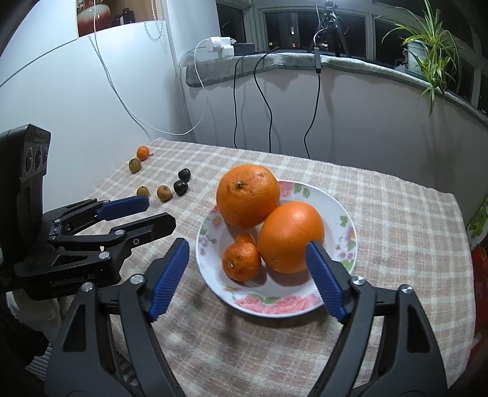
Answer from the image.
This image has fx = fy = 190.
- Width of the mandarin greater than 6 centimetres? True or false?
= False
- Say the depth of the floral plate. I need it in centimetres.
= 19.8
